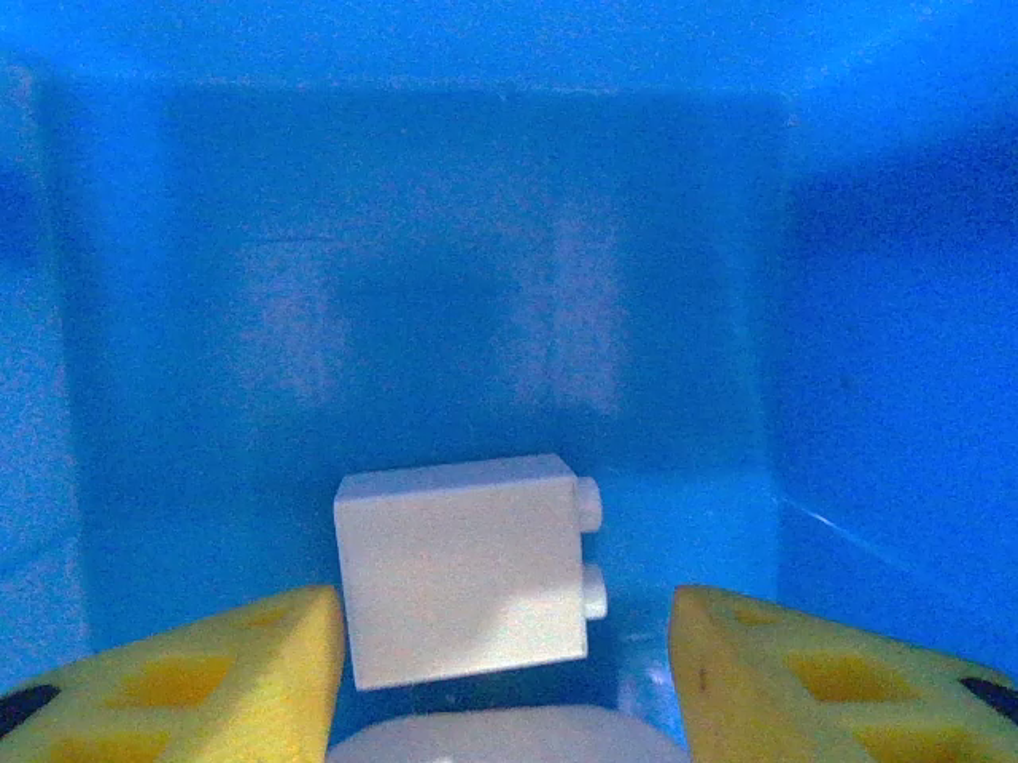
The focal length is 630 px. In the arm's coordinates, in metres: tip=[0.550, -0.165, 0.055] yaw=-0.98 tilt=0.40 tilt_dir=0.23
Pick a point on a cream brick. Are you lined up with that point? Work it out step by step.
Cream brick: at (462, 588)
Going straight down, the gripper lands at: (500, 604)
Error right in the image ≈ -0.006 m
Error up in the image ≈ 0.003 m
Image right, in the arm's axes = (cos(yaw), sin(yaw)) = (cos(-0.98), sin(-0.98)) = (0.557, -0.830)
Image up, in the arm's axes = (-sin(yaw), cos(yaw)) = (0.830, 0.557)
Move = error right × image right + error up × image up = -0.006 × (0.557, -0.830) + 0.003 × (0.830, 0.557) = (-0.001, 0.007) m
Goal = tip + move = (0.550, -0.165) + (-0.001, 0.007) = (0.549, -0.158) m
Length of the move = √((-0.001)² + 0.007²) = 0.007 m
Lined up (within 0.02 m)? 0.007 < 0.02, so yes
